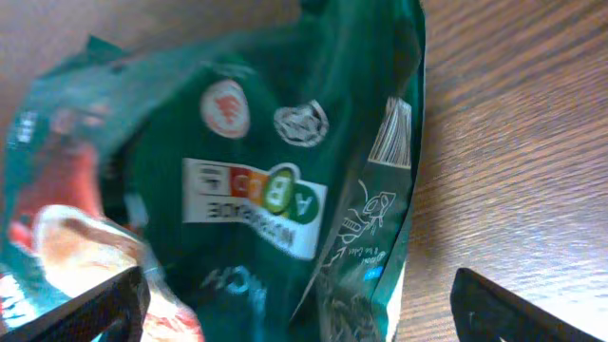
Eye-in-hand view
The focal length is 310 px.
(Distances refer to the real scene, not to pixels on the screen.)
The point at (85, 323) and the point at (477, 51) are 0.161 m apart.
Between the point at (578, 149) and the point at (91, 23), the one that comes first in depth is the point at (578, 149).
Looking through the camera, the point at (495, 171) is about 0.127 m away.
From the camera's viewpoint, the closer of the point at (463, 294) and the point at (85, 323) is the point at (85, 323).
